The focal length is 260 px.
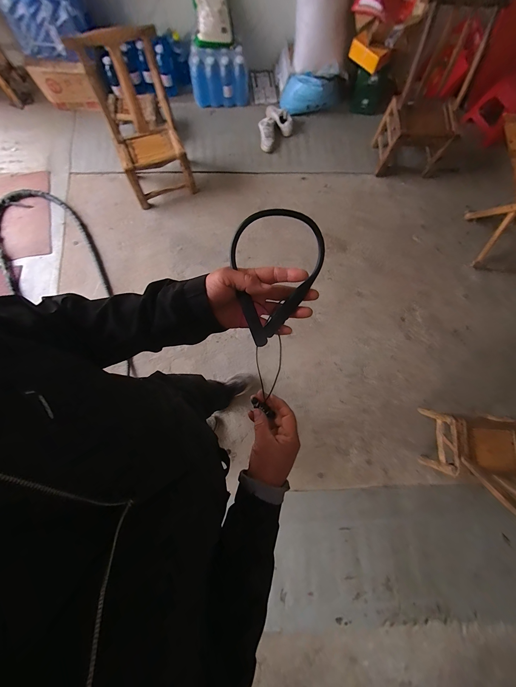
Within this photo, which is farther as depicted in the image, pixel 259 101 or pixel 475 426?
pixel 259 101

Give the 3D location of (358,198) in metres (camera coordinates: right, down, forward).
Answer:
(0.701, -1.006, 1.800)

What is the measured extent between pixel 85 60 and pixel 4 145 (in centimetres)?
85.9

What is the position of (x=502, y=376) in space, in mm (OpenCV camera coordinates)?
(1456, 199, 1545)

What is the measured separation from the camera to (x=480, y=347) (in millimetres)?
1602

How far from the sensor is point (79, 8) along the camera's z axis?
56.55 inches

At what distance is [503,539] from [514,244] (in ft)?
5.60

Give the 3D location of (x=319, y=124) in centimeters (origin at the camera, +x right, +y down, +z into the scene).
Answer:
(44.4, -157.8, 186.2)

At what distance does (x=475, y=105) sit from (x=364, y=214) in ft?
3.61

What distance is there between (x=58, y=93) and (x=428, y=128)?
97.01 inches

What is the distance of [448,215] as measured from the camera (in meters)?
1.77

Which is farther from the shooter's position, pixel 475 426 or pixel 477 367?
pixel 477 367

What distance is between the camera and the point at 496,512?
1.35 meters

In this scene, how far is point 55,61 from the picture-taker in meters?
1.67

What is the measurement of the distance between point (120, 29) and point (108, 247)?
3.481 ft

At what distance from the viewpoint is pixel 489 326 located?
1.63 m

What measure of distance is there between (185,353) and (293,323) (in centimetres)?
69.5

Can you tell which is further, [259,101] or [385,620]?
[259,101]

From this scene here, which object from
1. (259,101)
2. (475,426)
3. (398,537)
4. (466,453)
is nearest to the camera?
(466,453)

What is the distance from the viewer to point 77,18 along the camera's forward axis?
1506 millimetres

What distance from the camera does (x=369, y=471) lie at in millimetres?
1466

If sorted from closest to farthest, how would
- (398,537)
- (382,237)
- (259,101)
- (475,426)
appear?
1. (475,426)
2. (398,537)
3. (382,237)
4. (259,101)

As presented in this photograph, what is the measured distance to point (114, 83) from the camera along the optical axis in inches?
69.74
